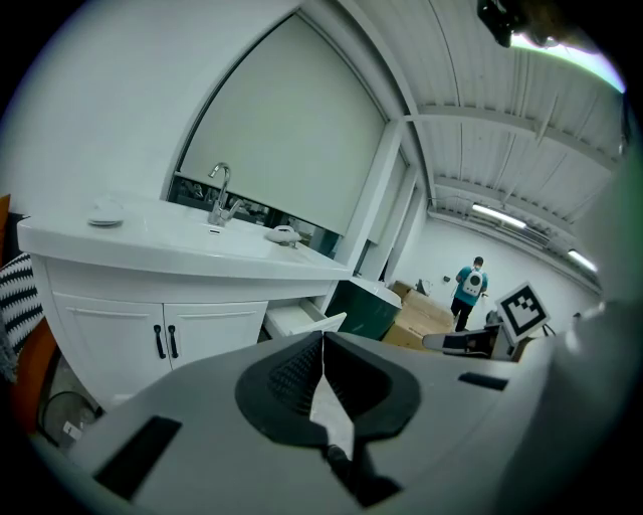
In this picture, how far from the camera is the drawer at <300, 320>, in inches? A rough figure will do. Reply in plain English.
In camera coordinates, the drawer at <300, 320> has a depth of 26 in.

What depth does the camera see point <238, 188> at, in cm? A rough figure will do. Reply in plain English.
Point <238, 188> is at a depth of 83 cm.

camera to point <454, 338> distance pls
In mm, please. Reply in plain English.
The estimated depth of point <454, 338> from the camera is 164 mm.

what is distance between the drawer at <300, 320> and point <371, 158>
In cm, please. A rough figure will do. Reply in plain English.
Point <371, 158> lies at a distance from the drawer at <300, 320> of about 182 cm.

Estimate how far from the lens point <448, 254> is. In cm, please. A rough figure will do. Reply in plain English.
The distance from the camera to point <448, 254> is 340 cm.

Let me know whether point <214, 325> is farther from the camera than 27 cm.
Yes

